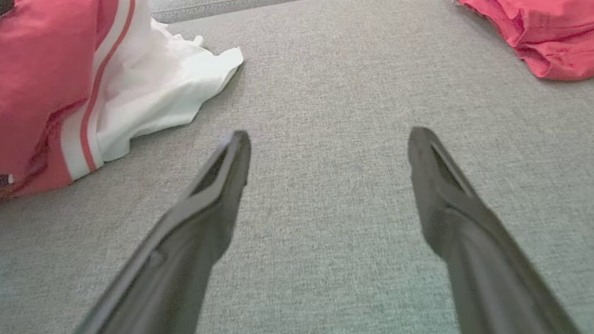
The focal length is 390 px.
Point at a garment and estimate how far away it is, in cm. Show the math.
Location: (73, 77)
Opposite edges: (11, 11), (93, 170)
Size in pixels = √((93 − 11)² + (170 − 11)²) = 179 px
Actual size ≈ 9.3 cm
Depth = focal length × actual size / size in pixels = 390 × 9.3 / 179 = 20.3 cm
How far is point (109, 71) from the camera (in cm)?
23.5
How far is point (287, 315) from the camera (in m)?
0.161
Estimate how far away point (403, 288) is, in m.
0.162
